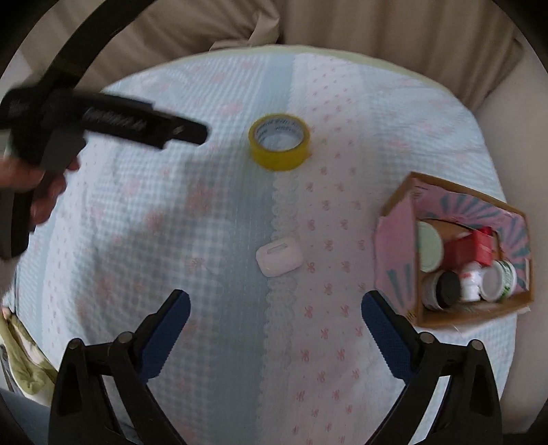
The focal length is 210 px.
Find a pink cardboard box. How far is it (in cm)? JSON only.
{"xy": [452, 250], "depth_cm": 25.2}
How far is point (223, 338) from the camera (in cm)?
25.5
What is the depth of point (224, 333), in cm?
25.8
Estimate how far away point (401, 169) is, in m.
0.324
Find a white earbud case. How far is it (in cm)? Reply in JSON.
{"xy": [279, 257], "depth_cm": 28.2}
